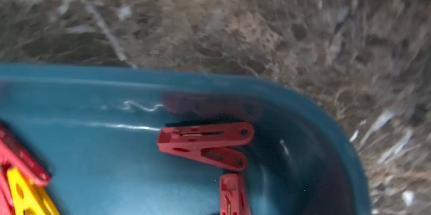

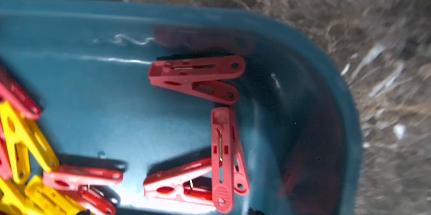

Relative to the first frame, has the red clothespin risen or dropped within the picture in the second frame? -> risen
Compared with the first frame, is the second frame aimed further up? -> no
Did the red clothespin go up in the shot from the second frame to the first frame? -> no
